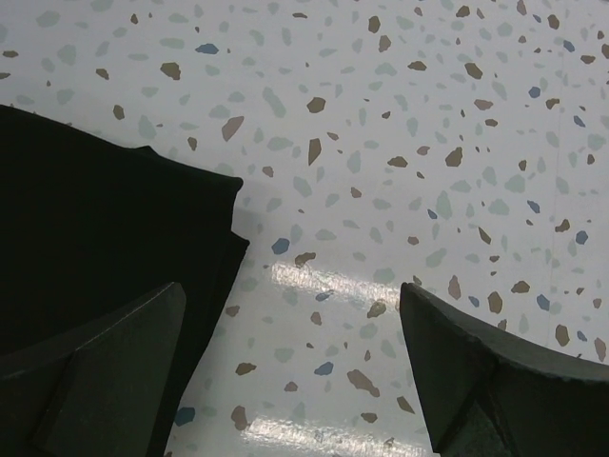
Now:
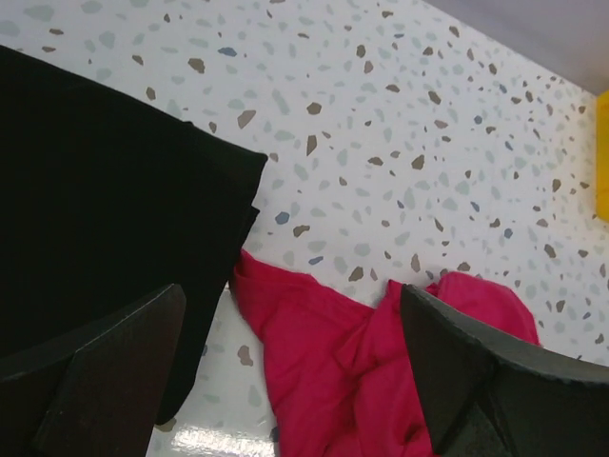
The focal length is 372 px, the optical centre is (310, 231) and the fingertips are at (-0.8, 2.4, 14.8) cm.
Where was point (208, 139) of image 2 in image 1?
[166, 166]
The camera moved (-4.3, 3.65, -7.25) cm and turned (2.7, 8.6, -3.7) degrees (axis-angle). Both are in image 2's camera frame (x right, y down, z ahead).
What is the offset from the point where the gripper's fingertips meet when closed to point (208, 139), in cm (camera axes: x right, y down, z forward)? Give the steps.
Same point in image 1: (166, 166)
Lens distortion: small
Without the rotation = (166, 166) rotated by (-2.7, -8.6, 3.7) degrees = (103, 168)
Parallax in x = 103 - 208 = -105 px
Pixels from centre = 103 - 310 = -207 px
Depth = (focal length * move right - pixels from centre * move ahead) / parallax = (372 * (-4.3) - (-207) * (-7.25)) / (-105) = (-1599.6 - 1500.75) / (-105) = -3100.35 / (-105) = 29.5 cm
Right of the camera = (x - centre x) * depth / focal length = (208 - 310) * 29.5 / 372 = -8.1 cm
Down from the camera = (y - centre y) * depth / focal length = (139 - 231) * 29.5 / 372 = -7.3 cm
From the fingertips = (right, down, depth) - fingertips = (-8.1, -7.3, 29.5) - (-0.8, 2.4, 14.8) = (-7.3, -9.7, 14.7) cm
Between the fingers? no
